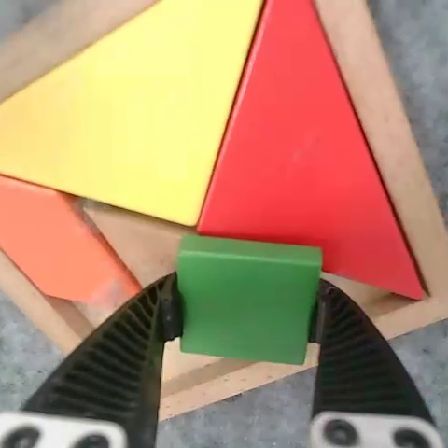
For this image, determine the depth of the yellow triangle at (128,121). Measure in inches. Answer in a sentence. The yellow triangle at (128,121) sits about 4.1in away.
How wide is the green square, for grasping purposes? Measure in inches. Tell me briefly. 1.4in or so.
Please compute the straight-line distance between the green square at (251,280) and the orange parallelogram at (17,233). Measure in inches. Answer in a sentence. That's roughly 2.7in.
Estimate the distance between the camera and the green square. Measure in inches. Tell me briefly. Depth: 4.3in.
